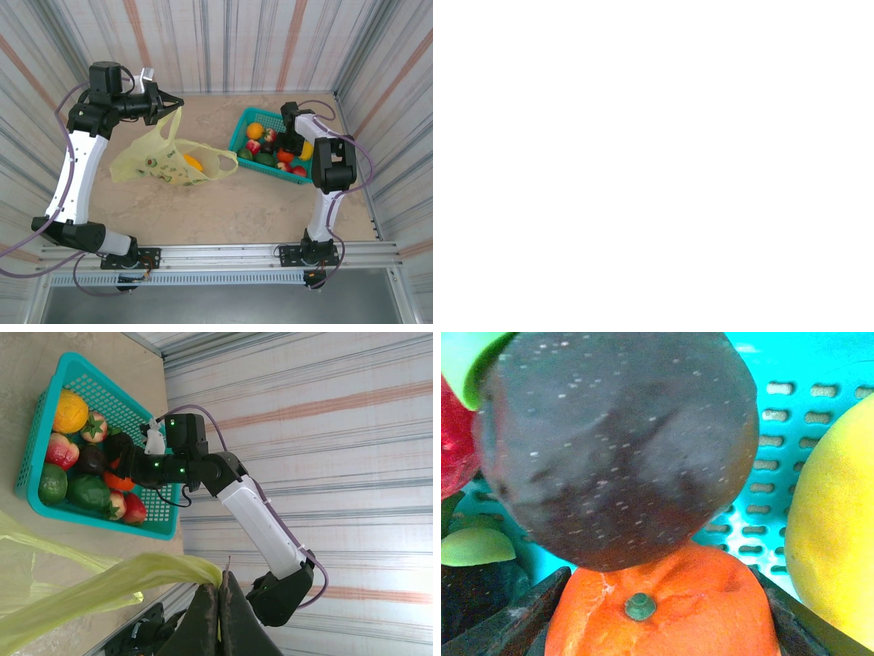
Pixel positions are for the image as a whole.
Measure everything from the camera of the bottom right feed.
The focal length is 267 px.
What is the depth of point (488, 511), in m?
0.11
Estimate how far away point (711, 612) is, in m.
0.07
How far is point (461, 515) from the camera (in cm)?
10.9
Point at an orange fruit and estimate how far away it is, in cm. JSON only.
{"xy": [664, 612], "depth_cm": 6.8}
